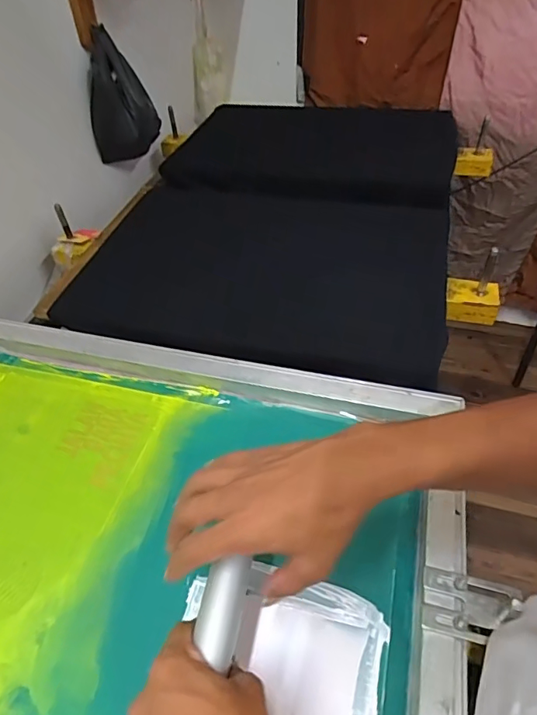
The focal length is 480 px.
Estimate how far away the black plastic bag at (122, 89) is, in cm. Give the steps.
Endpoints: (101, 23), (134, 160)
Real size ≈ 30.1 cm
Size in the image = sqrt((134 - 101)^2 + (160 - 23)^2) = 141 px
Distance from the camera = focal length * real size / size in the image = 480 * 30.1 / 141 = 102.5 cm
